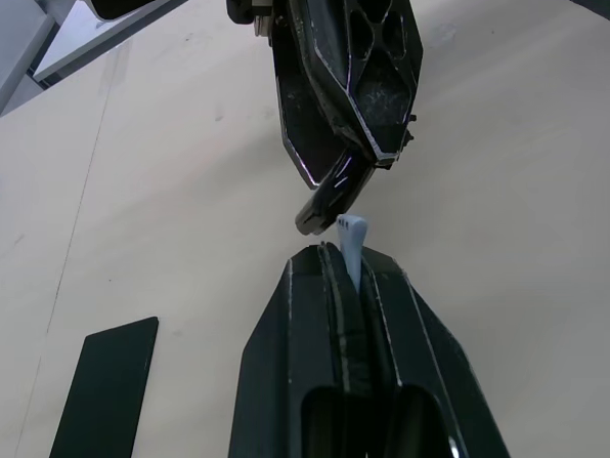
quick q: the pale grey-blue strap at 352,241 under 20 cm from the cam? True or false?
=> True
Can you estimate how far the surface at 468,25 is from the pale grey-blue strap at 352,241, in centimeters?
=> About 25.5 cm
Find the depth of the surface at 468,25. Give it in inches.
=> About 10.6 in
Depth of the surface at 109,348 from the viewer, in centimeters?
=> About 23.3 cm
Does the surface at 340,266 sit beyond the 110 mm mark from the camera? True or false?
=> False
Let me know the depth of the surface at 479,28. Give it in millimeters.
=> About 262 mm
